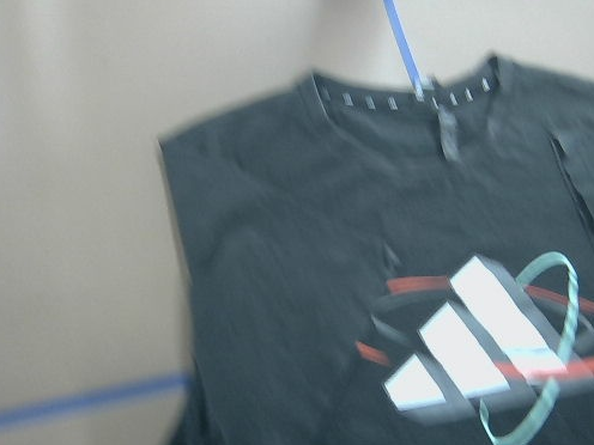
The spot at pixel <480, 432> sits 396mm from the camera.
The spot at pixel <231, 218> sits 469mm from the camera.
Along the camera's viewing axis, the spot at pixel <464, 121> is 536mm out.
